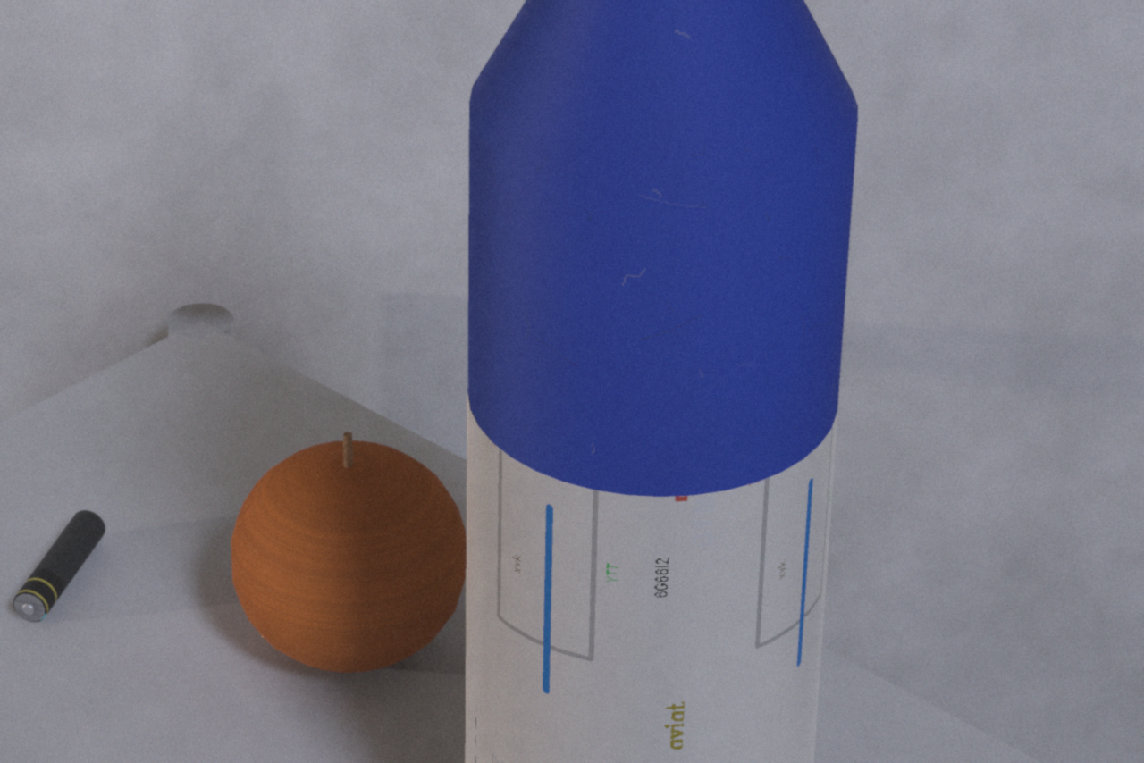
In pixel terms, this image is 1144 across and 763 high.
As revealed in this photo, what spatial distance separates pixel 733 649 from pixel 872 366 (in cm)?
41.8

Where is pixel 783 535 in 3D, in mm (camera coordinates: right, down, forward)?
(49, 36, 855)

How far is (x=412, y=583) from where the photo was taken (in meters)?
1.001

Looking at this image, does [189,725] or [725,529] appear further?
[189,725]

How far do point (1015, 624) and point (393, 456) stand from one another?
39.0 centimetres

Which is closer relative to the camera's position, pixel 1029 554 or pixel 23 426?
pixel 23 426

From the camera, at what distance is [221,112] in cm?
118.1

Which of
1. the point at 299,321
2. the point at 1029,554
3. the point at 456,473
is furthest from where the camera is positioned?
the point at 1029,554

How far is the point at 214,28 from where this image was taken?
1.165m

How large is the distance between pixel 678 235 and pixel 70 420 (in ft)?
1.275

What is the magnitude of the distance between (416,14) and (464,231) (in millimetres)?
83

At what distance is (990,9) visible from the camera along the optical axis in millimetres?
1201

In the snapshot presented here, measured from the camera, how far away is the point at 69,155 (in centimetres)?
118.2

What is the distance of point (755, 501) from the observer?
842 mm

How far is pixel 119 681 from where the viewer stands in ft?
3.370

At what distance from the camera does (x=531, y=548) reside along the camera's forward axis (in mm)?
854

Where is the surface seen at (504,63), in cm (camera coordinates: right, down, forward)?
(-1.5, -7.1, 81.6)
